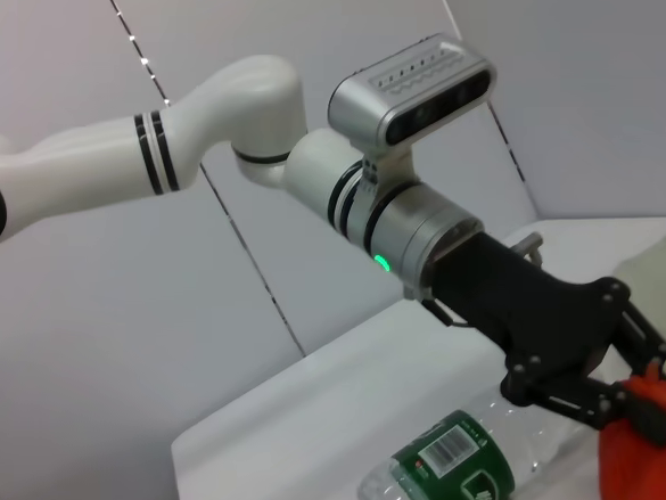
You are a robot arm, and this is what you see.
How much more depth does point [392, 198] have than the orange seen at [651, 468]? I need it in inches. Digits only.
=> 4.1
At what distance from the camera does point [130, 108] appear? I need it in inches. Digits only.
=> 34.4
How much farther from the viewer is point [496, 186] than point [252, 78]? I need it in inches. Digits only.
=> 19.6
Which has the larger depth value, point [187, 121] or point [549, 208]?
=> point [549, 208]
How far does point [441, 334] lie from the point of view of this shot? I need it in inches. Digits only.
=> 30.5
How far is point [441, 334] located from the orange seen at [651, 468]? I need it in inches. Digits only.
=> 17.0
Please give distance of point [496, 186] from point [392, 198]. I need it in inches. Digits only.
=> 23.4
